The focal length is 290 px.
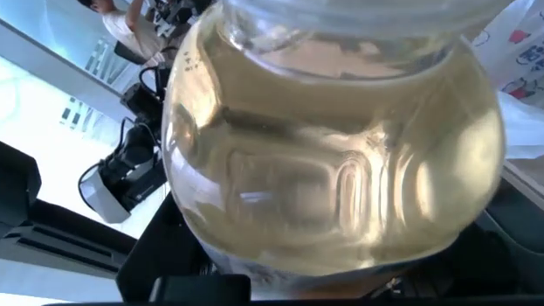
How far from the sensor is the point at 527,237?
910 mm

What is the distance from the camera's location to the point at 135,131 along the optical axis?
2.070 feet

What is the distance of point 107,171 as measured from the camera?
687 millimetres

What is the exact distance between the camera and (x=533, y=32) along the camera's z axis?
1.548 feet

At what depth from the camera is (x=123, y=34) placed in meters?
3.54

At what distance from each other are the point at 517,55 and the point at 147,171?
2.587 ft

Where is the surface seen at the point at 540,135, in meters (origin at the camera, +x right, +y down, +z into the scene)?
(0.342, -0.022, 0.365)

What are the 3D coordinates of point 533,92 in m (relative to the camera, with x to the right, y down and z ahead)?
(0.414, -0.096, 0.455)

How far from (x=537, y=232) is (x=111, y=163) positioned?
4.097ft

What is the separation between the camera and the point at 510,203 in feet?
3.20

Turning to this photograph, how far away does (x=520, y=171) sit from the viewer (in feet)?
1.32

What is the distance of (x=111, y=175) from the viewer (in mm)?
691

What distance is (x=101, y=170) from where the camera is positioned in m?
0.68

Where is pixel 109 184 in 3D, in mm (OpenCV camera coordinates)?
(-401, 79, 702)
